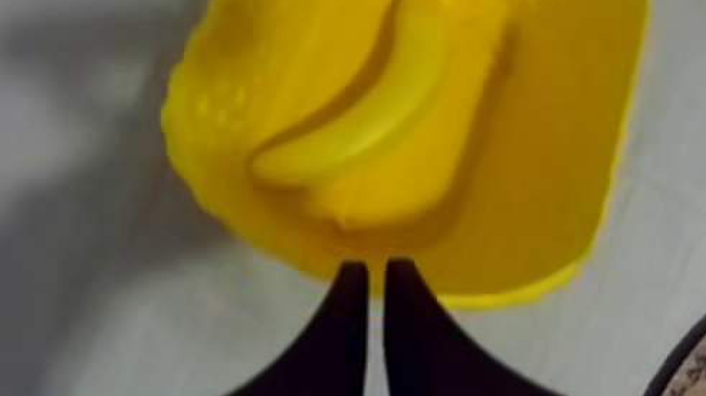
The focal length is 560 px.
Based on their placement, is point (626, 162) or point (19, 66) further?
point (626, 162)

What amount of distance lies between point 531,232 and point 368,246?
0.093 m

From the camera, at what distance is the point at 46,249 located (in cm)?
31.1

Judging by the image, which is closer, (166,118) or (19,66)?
(166,118)

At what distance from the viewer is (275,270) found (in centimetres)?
32.5

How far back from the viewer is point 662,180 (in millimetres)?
354

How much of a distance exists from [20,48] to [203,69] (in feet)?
0.616

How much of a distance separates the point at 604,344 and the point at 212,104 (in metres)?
0.289

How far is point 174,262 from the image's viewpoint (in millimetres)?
320

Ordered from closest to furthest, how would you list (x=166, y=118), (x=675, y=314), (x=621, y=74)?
(x=166, y=118) → (x=621, y=74) → (x=675, y=314)

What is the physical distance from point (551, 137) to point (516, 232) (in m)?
0.056

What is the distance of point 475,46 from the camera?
0.343 metres

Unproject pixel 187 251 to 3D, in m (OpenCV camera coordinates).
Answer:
(-0.098, 0.032, 0.321)

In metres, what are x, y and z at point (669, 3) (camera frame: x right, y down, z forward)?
(0.250, -0.152, 0.369)

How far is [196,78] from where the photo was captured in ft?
0.757

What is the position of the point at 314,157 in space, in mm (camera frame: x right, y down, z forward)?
(-21, -22, 308)

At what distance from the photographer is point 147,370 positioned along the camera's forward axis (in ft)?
1.018

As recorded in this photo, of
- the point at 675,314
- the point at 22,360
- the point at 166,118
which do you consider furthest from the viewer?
the point at 675,314

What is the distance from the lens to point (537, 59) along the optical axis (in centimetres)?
31.7

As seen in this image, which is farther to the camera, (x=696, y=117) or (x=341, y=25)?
(x=696, y=117)

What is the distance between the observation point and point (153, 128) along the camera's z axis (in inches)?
12.84

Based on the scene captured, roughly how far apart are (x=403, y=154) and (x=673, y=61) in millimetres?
232

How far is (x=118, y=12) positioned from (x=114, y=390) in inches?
9.54
